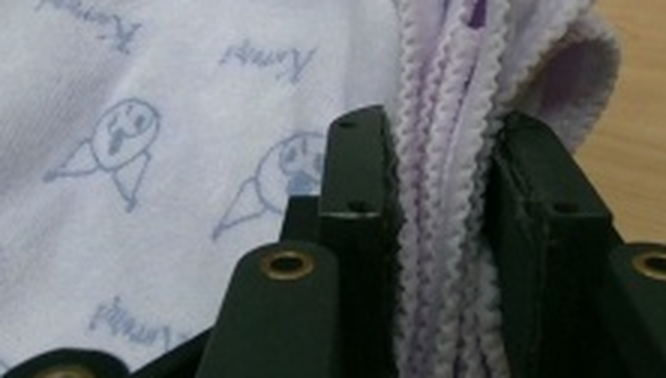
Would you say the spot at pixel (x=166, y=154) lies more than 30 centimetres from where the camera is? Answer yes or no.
No.
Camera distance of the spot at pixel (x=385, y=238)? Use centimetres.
7.6 centimetres.
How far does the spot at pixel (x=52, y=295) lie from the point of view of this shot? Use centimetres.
Roughly 12.5 centimetres.
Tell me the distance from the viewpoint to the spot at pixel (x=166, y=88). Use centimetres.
It's roughly 14.6 centimetres from the lens.
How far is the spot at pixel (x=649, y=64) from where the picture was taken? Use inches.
10.8 inches or so.
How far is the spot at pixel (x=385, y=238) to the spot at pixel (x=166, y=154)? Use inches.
Approximately 2.8 inches.
